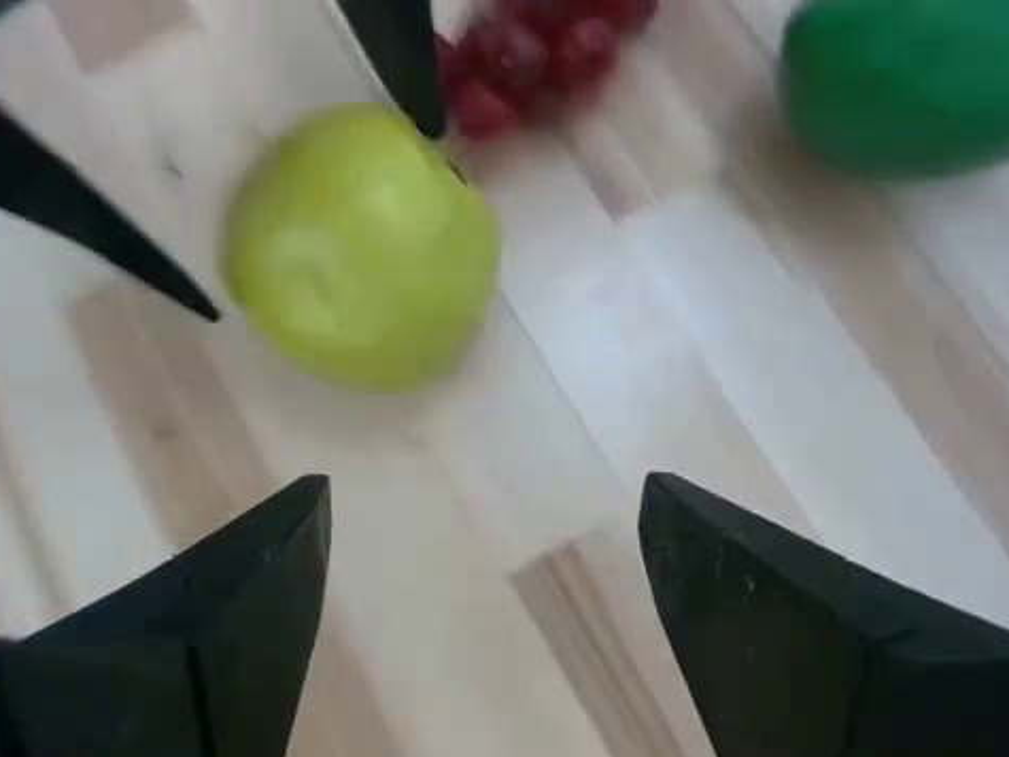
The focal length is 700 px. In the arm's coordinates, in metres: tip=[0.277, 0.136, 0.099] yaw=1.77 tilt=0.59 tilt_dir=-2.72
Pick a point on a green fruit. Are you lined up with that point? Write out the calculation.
Green fruit: at (933, 86)
Going straight down, the gripper lands at: (511, 522)
Offset right in the picture ≈ 0.112 m
Offset up in the picture ≈ 0.110 m
Picture right, in the arm's axes = (cos(yaw), sin(yaw)) = (cos(1.77), sin(1.77)) = (-0.198, 0.980)
Picture up, in the arm's axes = (-sin(yaw), cos(yaw)) = (-0.980, -0.198)
Move = offset right × picture right + offset up × picture up = 0.112 × (-0.198, 0.980) + 0.110 × (-0.980, -0.198) = (-0.130, 0.088) m
New position = tip + move = (0.277, 0.136) + (-0.130, 0.088) = (0.147, 0.224) m
Distance to move = √((-0.130)² + 0.088²) = 0.157 m
Lined up (within 0.02 m)? 0.157 ≥ 0.02, so no
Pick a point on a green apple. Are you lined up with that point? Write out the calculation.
Green apple: at (362, 241)
Going straight down, the gripper lands at: (511, 522)
Offset right in the picture ≈ -0.033 m
Offset up in the picture ≈ 0.064 m
Picture right, in the arm's axes = (cos(yaw), sin(yaw)) = (cos(1.77), sin(1.77)) = (-0.198, 0.980)
Picture up, in the arm's axes = (-sin(yaw), cos(yaw)) = (-0.980, -0.198)
Move = offset right × picture right + offset up × picture up = -0.033 × (-0.198, 0.980) + 0.064 × (-0.980, -0.198) = (-0.056, -0.045) m
New position = tip + move = (0.277, 0.136) + (-0.056, -0.045) = (0.221, 0.091) m
Distance to move = √((-0.056)² + (-0.045)²) = 0.072 m
Lined up (within 0.02 m)? 0.072 ≥ 0.02, so no
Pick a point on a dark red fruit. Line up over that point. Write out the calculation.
Dark red fruit: at (485, 113)
Going straight down, the gripper lands at: (511, 522)
Offset right in the picture ≈ -0.005 m
Offset up in the picture ≈ 0.122 m
Picture right, in the arm's axes = (cos(yaw), sin(yaw)) = (cos(1.77), sin(1.77)) = (-0.198, 0.980)
Picture up, in the arm's axes = (-sin(yaw), cos(yaw)) = (-0.980, -0.198)
Move = offset right × picture right + offset up × picture up = -0.005 × (-0.198, 0.980) + 0.122 × (-0.980, -0.198) = (-0.119, -0.029) m
New position = tip + move = (0.277, 0.136) + (-0.119, -0.029) = (0.158, 0.107) m
Distance to move = √((-0.119)² + (-0.029)²) = 0.122 m
Lined up to begin with (within 0.02 m)? 0.122 ≥ 0.02, so no
